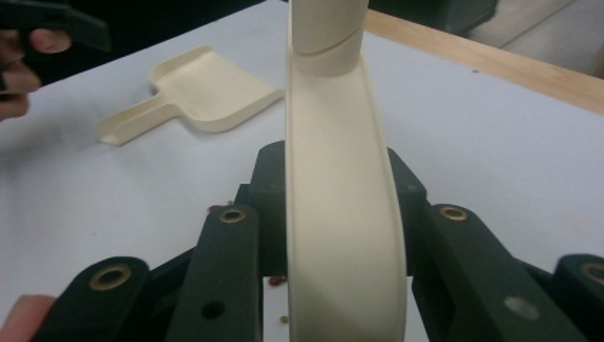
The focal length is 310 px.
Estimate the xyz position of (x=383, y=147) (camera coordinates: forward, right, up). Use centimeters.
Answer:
(8.2, 2.2, 0.6)

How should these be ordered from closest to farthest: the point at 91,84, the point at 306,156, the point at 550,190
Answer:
1. the point at 306,156
2. the point at 550,190
3. the point at 91,84

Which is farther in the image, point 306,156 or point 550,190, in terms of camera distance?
point 550,190

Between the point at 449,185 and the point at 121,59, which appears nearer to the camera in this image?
the point at 449,185

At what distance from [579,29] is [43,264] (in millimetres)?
2433

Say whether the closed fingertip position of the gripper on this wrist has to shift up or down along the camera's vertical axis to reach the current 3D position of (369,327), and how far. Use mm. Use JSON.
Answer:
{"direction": "down", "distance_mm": 27}

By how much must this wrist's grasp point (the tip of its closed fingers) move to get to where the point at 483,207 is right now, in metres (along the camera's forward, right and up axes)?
(0.119, 0.128, -0.021)

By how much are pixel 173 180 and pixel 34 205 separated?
4.99 inches

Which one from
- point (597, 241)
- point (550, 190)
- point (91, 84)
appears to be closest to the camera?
point (597, 241)

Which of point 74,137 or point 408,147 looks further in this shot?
point 74,137

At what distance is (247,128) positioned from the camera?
32.3 centimetres

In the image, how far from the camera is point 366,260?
69mm

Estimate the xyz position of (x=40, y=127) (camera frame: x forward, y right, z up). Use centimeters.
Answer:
(36.6, -31.0, 5.1)

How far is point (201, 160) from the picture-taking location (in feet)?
0.979

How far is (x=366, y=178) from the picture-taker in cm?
7.7

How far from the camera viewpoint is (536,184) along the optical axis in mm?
240

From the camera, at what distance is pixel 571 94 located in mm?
334

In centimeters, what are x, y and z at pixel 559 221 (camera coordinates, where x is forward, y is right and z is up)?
(21.7, 18.2, -3.6)

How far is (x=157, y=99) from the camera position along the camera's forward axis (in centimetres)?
34.9

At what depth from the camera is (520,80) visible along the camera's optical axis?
35.9 cm

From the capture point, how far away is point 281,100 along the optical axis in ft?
1.152

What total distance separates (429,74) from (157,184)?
12.35 inches

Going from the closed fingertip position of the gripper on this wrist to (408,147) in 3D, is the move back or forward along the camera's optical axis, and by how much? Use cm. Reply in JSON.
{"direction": "forward", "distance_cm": 16.8}

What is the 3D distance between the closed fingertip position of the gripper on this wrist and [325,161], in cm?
3.5

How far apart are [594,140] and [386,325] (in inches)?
12.30

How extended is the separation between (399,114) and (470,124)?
0.217 feet
